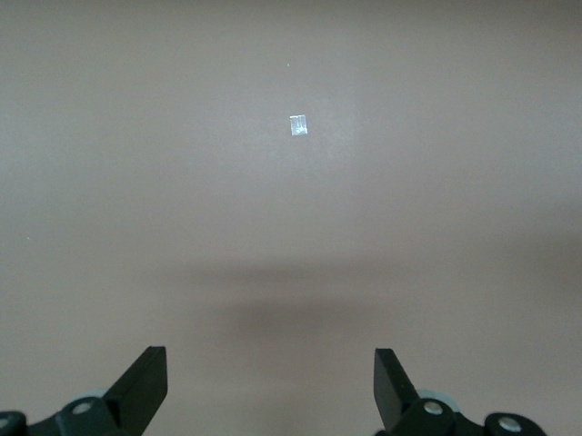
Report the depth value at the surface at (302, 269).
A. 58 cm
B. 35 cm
A
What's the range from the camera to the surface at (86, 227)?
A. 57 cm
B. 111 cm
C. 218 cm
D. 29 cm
A
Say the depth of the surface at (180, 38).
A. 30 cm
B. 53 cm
B
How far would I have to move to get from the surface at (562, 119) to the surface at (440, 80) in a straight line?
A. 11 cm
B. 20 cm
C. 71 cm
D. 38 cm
B
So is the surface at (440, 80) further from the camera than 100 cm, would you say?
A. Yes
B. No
B
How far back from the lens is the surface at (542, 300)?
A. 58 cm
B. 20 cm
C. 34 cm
A
